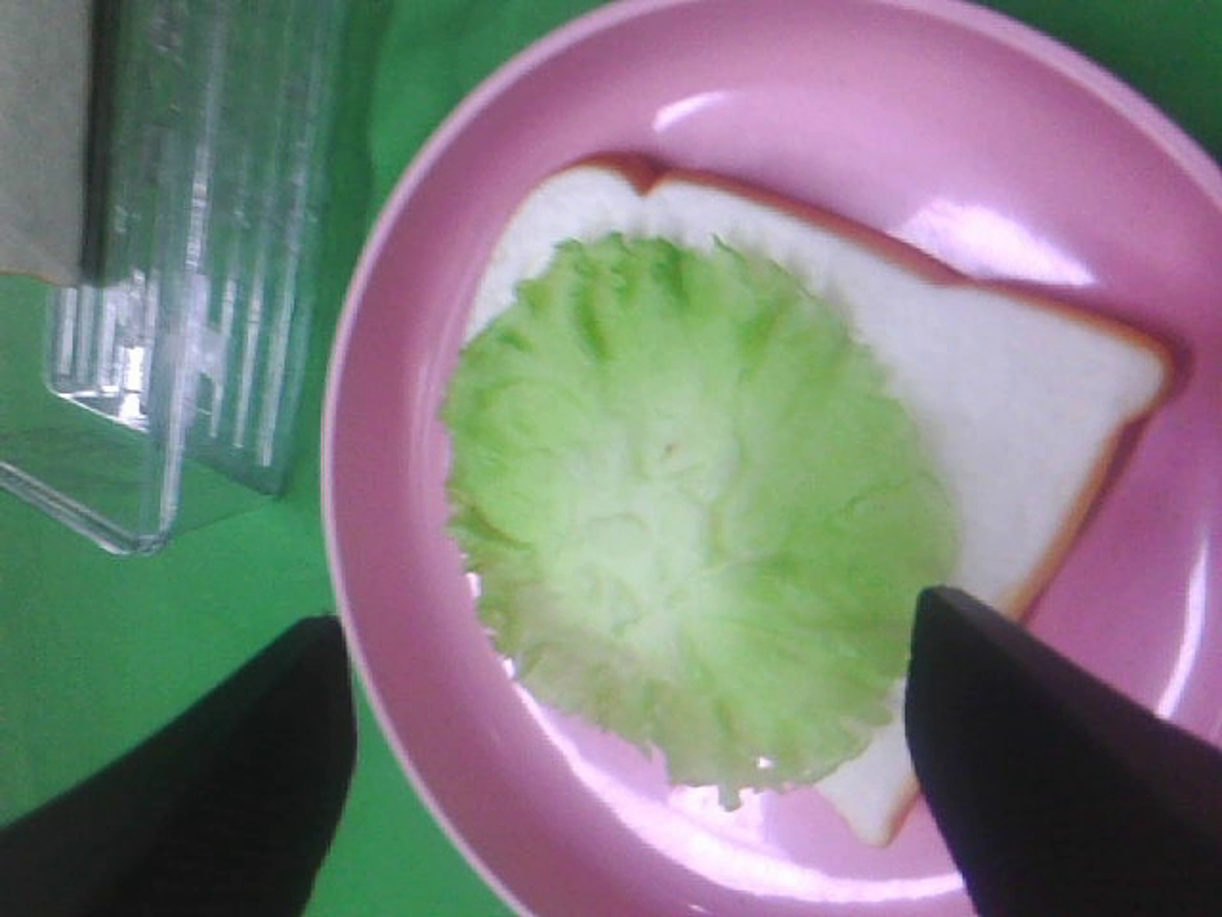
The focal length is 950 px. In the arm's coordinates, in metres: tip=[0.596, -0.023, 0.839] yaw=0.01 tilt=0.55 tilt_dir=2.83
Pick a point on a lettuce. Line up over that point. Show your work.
Lettuce: at (701, 520)
Going straight down, the gripper lands at: (789, 529)
Error right in the picture ≈ -0.018 m
Error up in the picture ≈ -0.001 m
Picture right, in the arm's axes = (cos(yaw), sin(yaw)) = (cos(0.01), sin(0.01)) = (1.000, 0.010)
Picture up, in the arm's axes = (-sin(yaw), cos(yaw)) = (-0.010, 1.000)
Move = error right × picture right + error up × picture up = -0.018 × (1.000, 0.010) + (-0.001) × (-0.010, 1.000) = (-0.018, -0.001) m
Target = tip + move = (0.596, -0.023) + (-0.018, -0.001) = (0.578, -0.024) m
Length of the move = √((-0.018)² + (-0.001)²) = 0.018 m
Lined up already (within 0.02 m)? 0.018 < 0.02, so yes
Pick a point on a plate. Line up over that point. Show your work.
Plate: at (936, 123)
Going straight down, the gripper lands at: (789, 529)
Error right in the picture ≈ 0.018 m
Error up in the picture ≈ 0.075 m
Picture right, in the arm's axes = (cos(yaw), sin(yaw)) = (cos(0.01), sin(0.01)) = (1.000, 0.010)
Picture up, in the arm's axes = (-sin(yaw), cos(yaw)) = (-0.010, 1.000)
Move = error right × picture right + error up × picture up = 0.018 × (1.000, 0.010) + 0.075 × (-0.010, 1.000) = (0.017, 0.075) m
Target = tip + move = (0.596, -0.023) + (0.017, 0.075) = (0.613, 0.052) m
Length of the move = √(0.017² + 0.075²) = 0.077 m
Lined up already (within 0.02 m)? 0.077 ≥ 0.02, so no
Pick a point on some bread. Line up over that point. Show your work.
Bread: at (1020, 386)
Going straight down, the gripper lands at: (789, 529)
Error right in the picture ≈ 0.037 m
Error up in the picture ≈ 0.031 m
Picture right, in the arm's axes = (cos(yaw), sin(yaw)) = (cos(0.01), sin(0.01)) = (1.000, 0.010)
Picture up, in the arm's axes = (-sin(yaw), cos(yaw)) = (-0.010, 1.000)
Move = error right × picture right + error up × picture up = 0.037 × (1.000, 0.010) + 0.031 × (-0.010, 1.000) = (0.037, 0.031) m
Target = tip + move = (0.596, -0.023) + (0.037, 0.031) = (0.633, 0.008) m
Length of the move = √(0.037² + 0.031²) = 0.048 m
Lined up already (within 0.02 m)? 0.048 ≥ 0.02, so no
